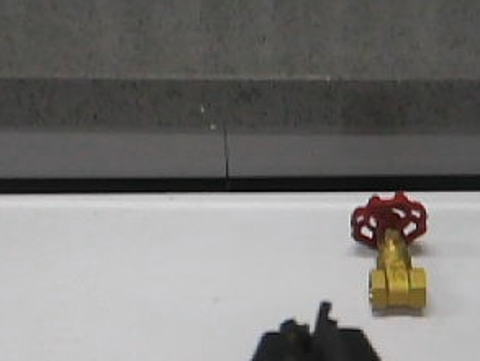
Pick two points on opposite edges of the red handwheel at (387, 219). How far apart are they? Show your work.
Real size: about 5.0 cm
Endpoints: (351, 223), (426, 215)
Apparent size = sqrt((426 - 351)^2 + (223 - 215)^2) = 75 px
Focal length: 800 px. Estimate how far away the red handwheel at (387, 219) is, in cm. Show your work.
Distance from the camera = focal length * real size / apparent size = 800 * 5.0 / 75 = 53.3 cm
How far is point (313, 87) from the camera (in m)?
0.55
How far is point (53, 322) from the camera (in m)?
0.49
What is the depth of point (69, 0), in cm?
65.2
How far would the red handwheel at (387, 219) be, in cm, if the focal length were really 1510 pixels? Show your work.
Distance from the camera = focal length * real size / apparent size = 1510 * 5.0 / 75 = 100.7 cm
